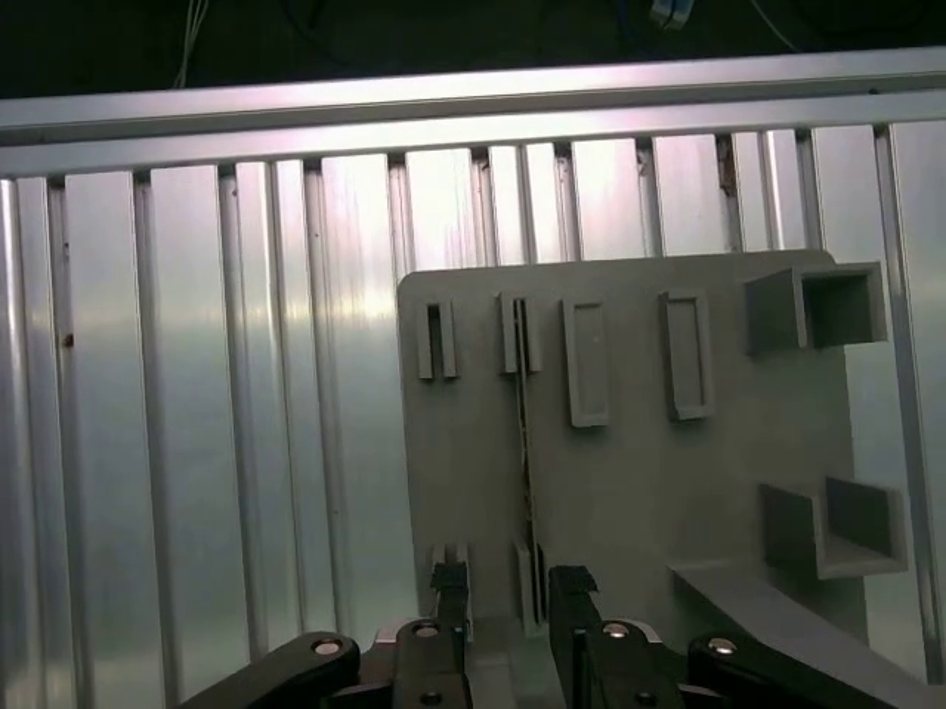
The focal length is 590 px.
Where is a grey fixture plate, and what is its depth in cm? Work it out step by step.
Pixel: (658, 432)
Edge pixels: (409, 466), (850, 442)
Size in pixels = √((850 − 409)² + (466 − 442)²) = 442 px
Actual size ≈ 20.5 cm
Depth = focal length × actual size / size in pixels = 590 × 20.5 / 442 = 27.4 cm
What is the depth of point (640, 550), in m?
0.266
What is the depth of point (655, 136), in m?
0.282
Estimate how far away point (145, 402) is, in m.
0.270
